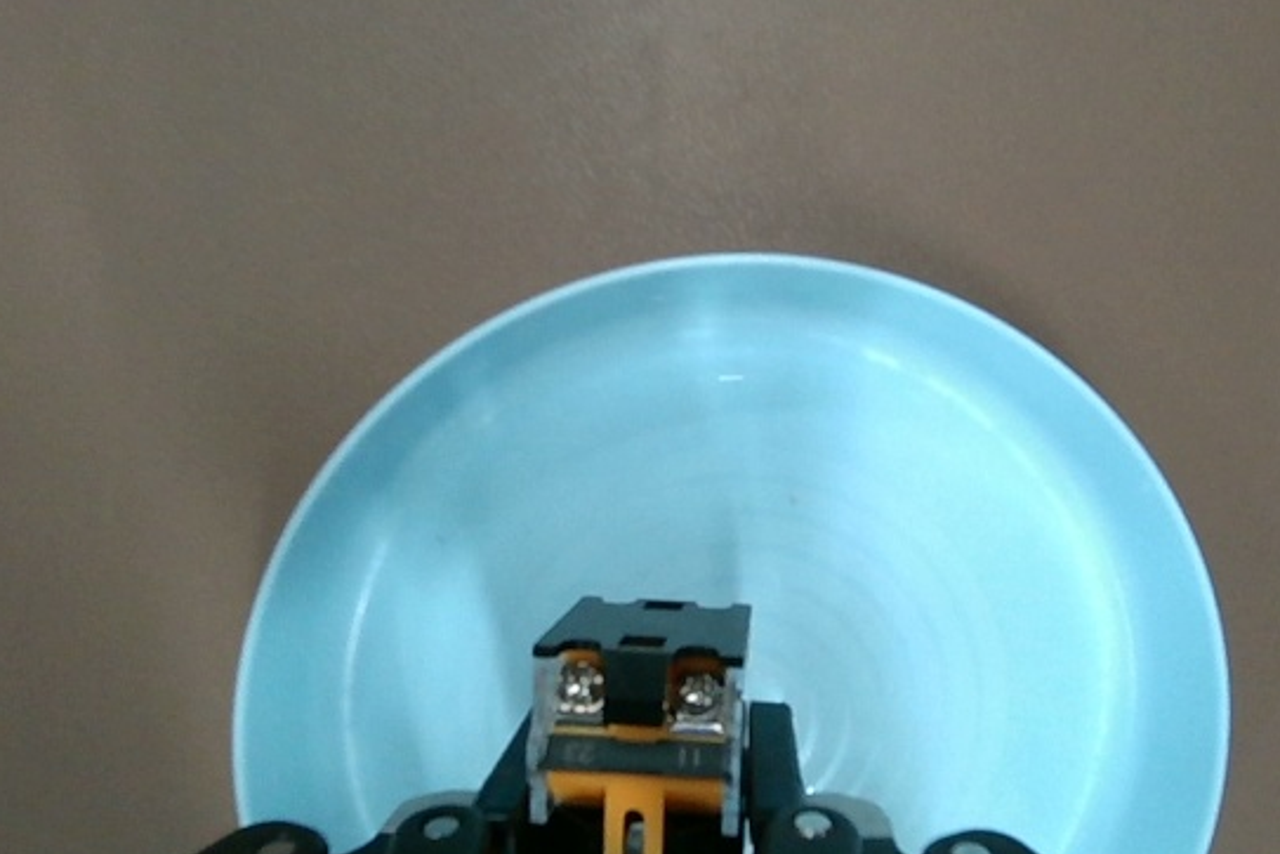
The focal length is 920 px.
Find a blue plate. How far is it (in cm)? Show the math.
Location: (816, 442)
Opposite edges: (291, 524), (1217, 624)
Apparent size = √((1217 - 291)² + (624 - 524)²) = 931 px
Actual size ≈ 17.2 cm
Distance = focal length × actual size / apparent size = 920 × 17.2 / 931 = 17.0 cm
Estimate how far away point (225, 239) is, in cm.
17.2
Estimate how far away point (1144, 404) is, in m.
0.19
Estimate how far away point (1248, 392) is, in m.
0.19
